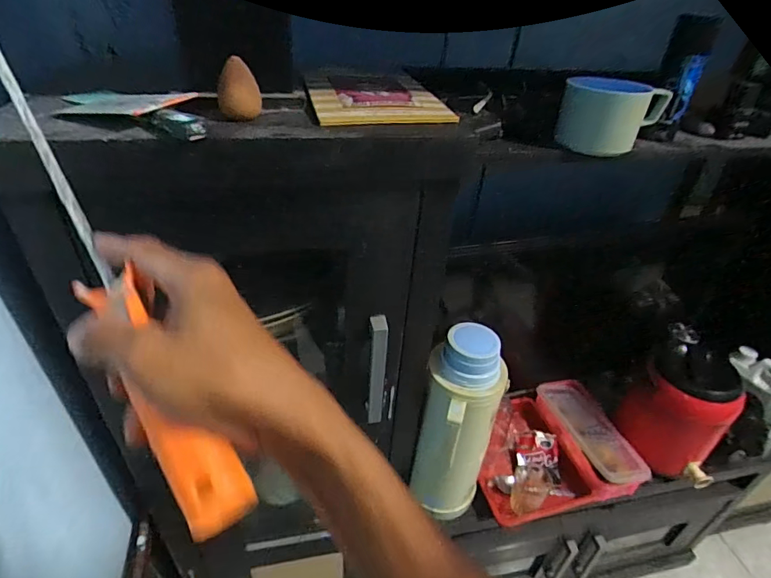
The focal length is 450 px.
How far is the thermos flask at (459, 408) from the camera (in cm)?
74.5
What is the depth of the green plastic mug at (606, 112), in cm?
56.9
